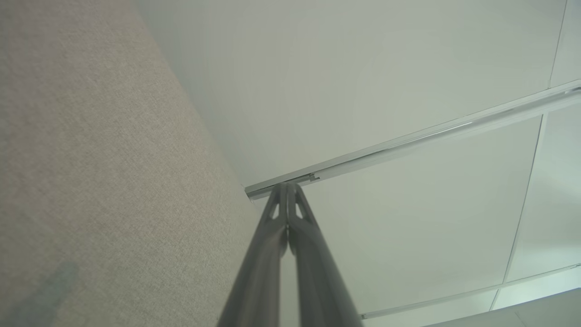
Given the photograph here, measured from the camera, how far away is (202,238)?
25.7cm

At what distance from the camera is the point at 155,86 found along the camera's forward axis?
27.9cm

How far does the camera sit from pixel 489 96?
0.578 metres

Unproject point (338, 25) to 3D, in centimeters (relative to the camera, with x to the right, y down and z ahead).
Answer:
(11.2, -29.6, 49.8)

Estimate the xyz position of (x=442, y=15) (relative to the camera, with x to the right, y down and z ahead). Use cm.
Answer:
(34.6, -32.0, 48.9)

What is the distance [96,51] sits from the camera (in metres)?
0.205

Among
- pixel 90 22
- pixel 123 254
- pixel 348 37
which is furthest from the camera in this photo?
pixel 348 37

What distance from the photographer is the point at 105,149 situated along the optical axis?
181 millimetres

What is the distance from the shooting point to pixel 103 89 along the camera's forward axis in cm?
19.8

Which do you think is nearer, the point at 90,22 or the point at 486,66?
the point at 90,22

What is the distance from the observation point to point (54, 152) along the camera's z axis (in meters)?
0.143

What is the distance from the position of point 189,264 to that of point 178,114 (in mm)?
193

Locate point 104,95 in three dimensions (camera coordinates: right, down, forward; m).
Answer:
(-0.166, -0.056, 0.196)

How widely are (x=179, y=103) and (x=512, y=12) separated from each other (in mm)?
735

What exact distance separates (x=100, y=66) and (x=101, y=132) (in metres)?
0.070

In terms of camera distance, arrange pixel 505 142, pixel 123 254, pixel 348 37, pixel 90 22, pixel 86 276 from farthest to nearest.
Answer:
pixel 505 142, pixel 348 37, pixel 90 22, pixel 123 254, pixel 86 276

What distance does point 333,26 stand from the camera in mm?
499

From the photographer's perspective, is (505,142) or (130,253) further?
(505,142)

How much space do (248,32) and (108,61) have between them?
13.92 inches

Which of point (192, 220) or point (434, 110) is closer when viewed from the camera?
point (192, 220)

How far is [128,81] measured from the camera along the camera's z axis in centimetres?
23.3

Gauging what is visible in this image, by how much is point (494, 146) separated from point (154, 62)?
87.7 centimetres

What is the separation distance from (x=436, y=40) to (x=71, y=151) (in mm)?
672
